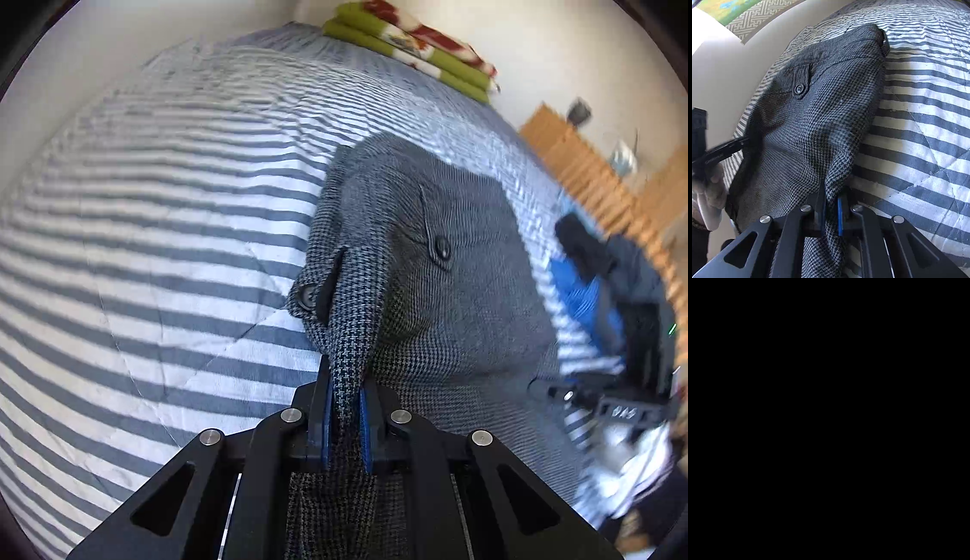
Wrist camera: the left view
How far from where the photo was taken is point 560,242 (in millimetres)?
394

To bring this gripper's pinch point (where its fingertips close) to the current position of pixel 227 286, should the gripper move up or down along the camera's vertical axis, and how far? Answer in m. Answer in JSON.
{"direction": "up", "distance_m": 0.038}

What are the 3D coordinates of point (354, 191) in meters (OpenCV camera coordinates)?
(0.007, -0.077, 0.194)

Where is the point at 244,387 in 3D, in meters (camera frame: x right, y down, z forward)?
(-0.058, 0.055, 0.139)

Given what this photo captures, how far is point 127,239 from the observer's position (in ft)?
0.498

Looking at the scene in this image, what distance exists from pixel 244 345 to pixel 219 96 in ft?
1.156

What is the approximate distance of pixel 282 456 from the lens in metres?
0.064

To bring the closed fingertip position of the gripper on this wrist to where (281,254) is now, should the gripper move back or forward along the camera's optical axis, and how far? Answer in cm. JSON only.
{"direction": "forward", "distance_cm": 6.0}

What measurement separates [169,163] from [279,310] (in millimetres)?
189

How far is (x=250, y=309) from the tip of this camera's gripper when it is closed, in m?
0.073

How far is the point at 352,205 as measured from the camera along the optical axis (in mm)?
185

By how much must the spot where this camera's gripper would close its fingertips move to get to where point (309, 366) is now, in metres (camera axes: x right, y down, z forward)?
(-0.021, 0.010, 0.026)

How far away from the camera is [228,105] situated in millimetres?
264

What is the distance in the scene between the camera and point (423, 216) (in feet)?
0.721

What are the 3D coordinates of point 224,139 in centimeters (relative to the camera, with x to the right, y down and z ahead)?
(-13.0, -16.4, 23.1)

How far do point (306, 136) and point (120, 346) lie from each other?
283mm

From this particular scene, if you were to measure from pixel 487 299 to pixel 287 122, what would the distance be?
11.99 inches

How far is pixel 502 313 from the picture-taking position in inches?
8.90

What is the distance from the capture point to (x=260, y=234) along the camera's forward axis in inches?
7.62

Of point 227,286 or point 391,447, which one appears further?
point 227,286

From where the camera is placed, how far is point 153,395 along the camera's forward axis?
0.385ft

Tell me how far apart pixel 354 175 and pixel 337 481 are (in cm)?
21.2

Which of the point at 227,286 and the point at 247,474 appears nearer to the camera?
the point at 247,474

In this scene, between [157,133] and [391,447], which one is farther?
[157,133]

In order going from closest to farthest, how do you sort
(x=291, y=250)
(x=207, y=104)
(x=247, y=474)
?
(x=247, y=474), (x=291, y=250), (x=207, y=104)

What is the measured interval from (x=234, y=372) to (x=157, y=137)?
271mm

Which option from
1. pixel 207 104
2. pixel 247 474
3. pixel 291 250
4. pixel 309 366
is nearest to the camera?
pixel 247 474
